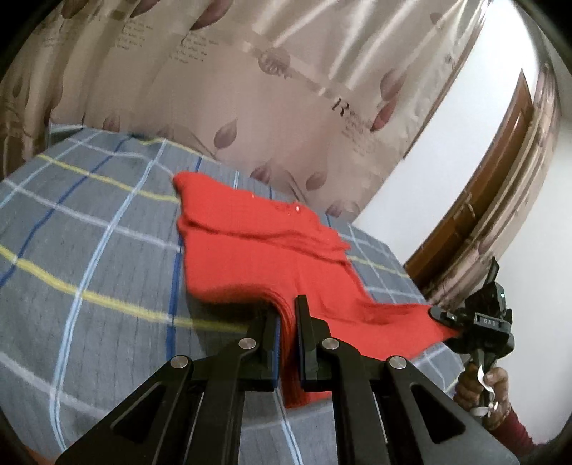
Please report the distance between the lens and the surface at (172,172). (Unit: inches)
I'd estimate 16.3 in.
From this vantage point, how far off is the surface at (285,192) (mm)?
Somewhere near 671 mm.
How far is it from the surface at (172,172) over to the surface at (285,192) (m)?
I get 0.354 m.
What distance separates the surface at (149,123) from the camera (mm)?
Estimated at 423 mm.
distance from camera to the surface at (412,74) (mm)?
The depth is 446 mm.
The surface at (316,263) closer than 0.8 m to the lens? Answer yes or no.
yes
